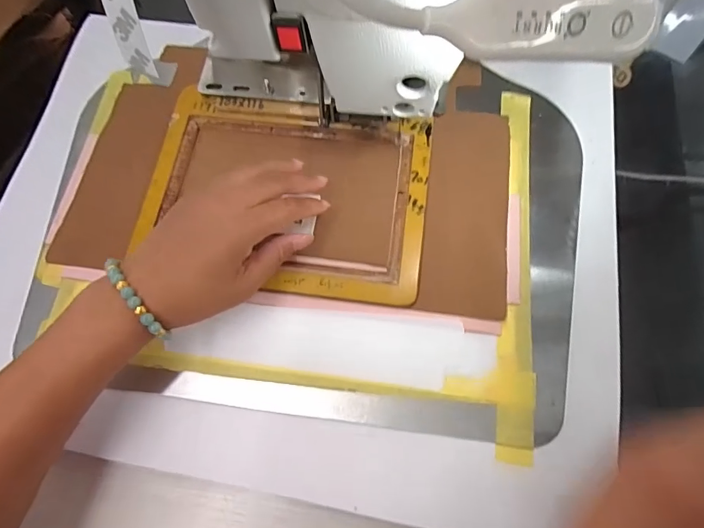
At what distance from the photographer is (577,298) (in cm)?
32.0

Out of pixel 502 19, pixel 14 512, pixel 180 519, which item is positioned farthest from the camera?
pixel 180 519

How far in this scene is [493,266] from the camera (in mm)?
331

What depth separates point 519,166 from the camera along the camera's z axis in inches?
14.09

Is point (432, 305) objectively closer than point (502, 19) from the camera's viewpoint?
No

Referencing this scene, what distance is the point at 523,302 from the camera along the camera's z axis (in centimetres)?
32.0

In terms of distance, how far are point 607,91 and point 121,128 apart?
1.417ft

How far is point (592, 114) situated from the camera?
37.0 centimetres

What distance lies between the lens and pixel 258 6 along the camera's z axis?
0.728 feet

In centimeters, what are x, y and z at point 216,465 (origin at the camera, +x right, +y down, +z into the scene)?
(-9.4, 14.0, 30.1)

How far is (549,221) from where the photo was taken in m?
0.342

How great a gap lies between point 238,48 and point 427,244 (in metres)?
0.187

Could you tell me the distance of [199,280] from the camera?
26.3cm

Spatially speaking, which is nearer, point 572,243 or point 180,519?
point 180,519

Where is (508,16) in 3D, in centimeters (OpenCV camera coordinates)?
(6.4, -10.1, 17.7)

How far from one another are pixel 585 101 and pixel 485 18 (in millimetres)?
251

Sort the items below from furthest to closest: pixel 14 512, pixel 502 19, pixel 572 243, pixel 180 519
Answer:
1. pixel 572 243
2. pixel 180 519
3. pixel 14 512
4. pixel 502 19

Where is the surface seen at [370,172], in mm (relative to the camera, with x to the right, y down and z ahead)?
(16, -77, 364)

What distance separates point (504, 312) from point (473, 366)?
0.047 metres

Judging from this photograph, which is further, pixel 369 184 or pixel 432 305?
pixel 369 184

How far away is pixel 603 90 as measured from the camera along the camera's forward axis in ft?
1.242

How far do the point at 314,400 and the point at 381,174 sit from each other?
189mm

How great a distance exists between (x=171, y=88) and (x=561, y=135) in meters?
0.358
